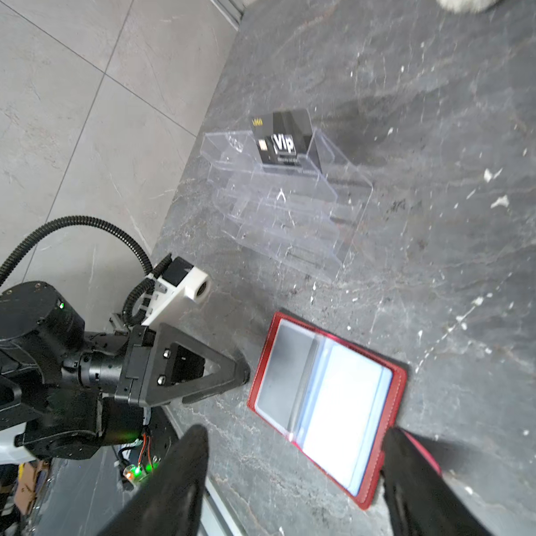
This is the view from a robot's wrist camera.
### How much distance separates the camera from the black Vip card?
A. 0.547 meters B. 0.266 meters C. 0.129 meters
B.

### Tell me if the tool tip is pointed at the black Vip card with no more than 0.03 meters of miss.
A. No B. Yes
A.

